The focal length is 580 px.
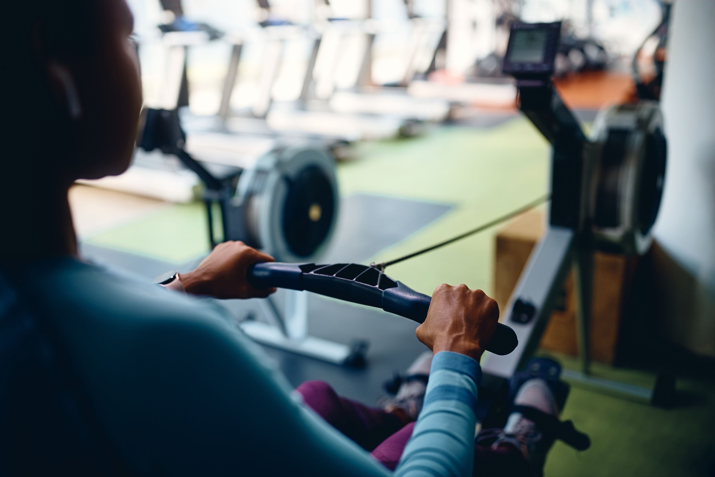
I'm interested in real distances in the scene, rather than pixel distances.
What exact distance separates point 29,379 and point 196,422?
0.50 ft

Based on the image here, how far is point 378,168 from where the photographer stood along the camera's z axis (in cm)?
561

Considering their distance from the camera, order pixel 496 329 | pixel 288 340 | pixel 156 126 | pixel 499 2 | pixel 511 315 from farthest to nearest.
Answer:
pixel 499 2, pixel 288 340, pixel 156 126, pixel 511 315, pixel 496 329

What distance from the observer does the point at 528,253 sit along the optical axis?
2.43 metres

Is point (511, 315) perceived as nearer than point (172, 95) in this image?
Yes

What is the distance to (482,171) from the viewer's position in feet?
17.5

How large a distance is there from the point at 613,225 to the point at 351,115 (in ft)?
17.2

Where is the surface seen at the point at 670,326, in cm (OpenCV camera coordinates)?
(129, 36, 240)

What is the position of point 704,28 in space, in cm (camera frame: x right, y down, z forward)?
(125, -76, 211)

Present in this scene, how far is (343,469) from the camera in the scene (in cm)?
61

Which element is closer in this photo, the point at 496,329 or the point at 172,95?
the point at 496,329

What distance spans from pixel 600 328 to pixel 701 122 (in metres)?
0.88

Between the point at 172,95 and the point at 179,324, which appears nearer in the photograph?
the point at 179,324

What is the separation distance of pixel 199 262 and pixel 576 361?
5.74 ft

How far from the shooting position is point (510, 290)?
257 centimetres

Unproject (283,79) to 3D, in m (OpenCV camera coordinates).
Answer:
(-1.56, -3.37, 12.41)

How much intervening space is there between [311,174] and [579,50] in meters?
9.47

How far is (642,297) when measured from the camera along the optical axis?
253 centimetres

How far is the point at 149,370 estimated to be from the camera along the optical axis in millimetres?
522

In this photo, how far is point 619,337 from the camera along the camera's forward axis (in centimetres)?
246

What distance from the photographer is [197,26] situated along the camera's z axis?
5.38 m

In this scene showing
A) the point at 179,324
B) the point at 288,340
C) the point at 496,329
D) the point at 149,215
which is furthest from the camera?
the point at 149,215

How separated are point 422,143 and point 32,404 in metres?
6.26
